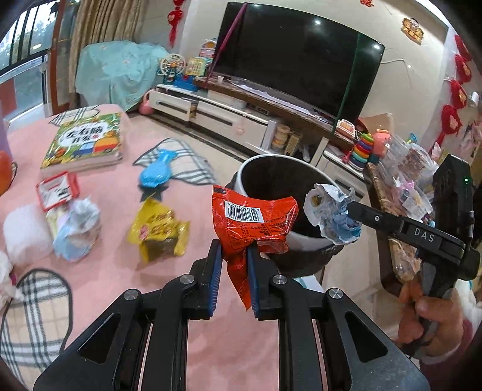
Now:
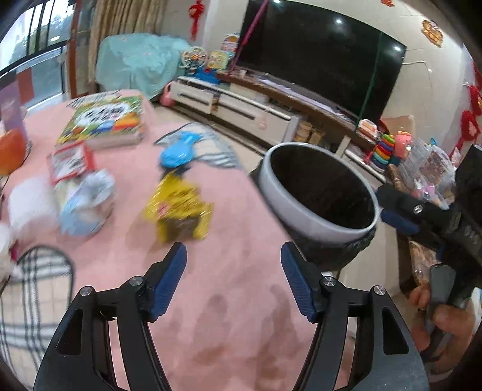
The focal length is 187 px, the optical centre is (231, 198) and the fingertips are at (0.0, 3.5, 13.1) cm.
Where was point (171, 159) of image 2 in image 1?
[150, 180]
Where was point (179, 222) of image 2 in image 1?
[159, 242]
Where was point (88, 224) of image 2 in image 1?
[79, 248]
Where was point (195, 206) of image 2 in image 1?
[173, 228]
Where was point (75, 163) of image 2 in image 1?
[62, 192]
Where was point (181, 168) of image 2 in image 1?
[160, 187]
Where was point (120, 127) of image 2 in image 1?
[101, 149]
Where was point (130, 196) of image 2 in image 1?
[114, 217]
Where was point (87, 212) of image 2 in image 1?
[78, 238]
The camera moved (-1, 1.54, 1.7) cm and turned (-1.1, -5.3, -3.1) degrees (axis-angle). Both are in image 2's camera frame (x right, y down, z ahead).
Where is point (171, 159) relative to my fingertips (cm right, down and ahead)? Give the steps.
Match in image 1: (150, 180)
Lens distortion: small
With the camera's turn undone = (150, 180) rotated by (1.1, 5.3, 3.1) degrees = (171, 173)
Shift in y = 173 - 159 = 14 px
Pixels from centre = 173 - 198 = -25 px
Depth = (focal length · move down - pixels from centre · move ahead) / shift = (187 · 1.54 - (-25) · 1.7) / 14 = (287.98 - (-42.5)) / 14 = 330.48 / 14 = 23.6 cm
Right of the camera ≈ -8.1 cm
Down from the camera ≈ -5.1 cm
From the fingertips = (right, down, depth) - fingertips = (-8.1, -5.1, 23.6) - (0.0, 3.5, 13.1) = (-8.1, -8.6, 10.5) cm
Would closing now pinch that exact spot? no
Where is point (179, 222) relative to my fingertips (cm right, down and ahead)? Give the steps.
Match in image 1: (159, 242)
Lens distortion: too large to triangulate
Depth ≈ 14.5 cm
Right of the camera ≈ -4.2 cm
Down from the camera ≈ 1.9 cm
From the fingertips = (right, down, depth) - fingertips = (-4.2, 1.9, 14.5) - (0.0, 3.5, 13.1) = (-4.2, -1.6, 1.4) cm
Would closing now pinch that exact spot? no
